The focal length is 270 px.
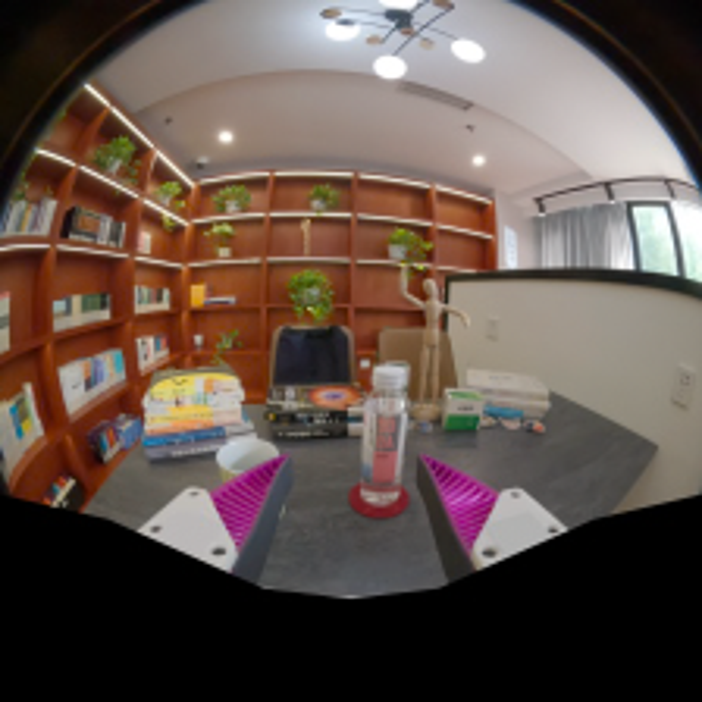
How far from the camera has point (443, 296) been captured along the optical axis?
2.66m

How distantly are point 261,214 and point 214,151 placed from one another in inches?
32.92

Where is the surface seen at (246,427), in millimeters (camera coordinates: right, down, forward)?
(-203, 149, 479)

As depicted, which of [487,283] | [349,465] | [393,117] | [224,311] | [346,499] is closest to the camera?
[346,499]

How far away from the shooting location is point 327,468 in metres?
0.43

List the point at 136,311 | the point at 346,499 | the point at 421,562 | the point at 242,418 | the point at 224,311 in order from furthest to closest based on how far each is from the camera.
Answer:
the point at 224,311 → the point at 136,311 → the point at 242,418 → the point at 346,499 → the point at 421,562

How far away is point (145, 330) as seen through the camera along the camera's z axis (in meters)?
1.88

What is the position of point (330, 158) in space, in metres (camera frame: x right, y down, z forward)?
(-0.209, -1.801, 2.112)

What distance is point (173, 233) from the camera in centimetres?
213.5

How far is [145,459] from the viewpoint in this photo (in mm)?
357

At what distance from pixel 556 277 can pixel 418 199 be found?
2.26 meters

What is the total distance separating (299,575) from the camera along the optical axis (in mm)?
209

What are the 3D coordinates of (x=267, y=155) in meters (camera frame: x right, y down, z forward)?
(-0.785, -1.797, 1.961)

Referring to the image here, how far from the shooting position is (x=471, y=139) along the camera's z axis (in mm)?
1577

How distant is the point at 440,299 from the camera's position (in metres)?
2.67

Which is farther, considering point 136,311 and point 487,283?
point 136,311

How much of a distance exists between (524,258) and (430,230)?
122.6 cm

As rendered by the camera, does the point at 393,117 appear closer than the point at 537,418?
No

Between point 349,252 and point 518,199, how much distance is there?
2.17 meters

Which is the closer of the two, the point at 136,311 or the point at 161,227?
the point at 136,311

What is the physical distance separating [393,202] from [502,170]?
4.079 ft

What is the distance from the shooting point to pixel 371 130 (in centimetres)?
165.3

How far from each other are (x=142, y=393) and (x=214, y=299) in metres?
1.17
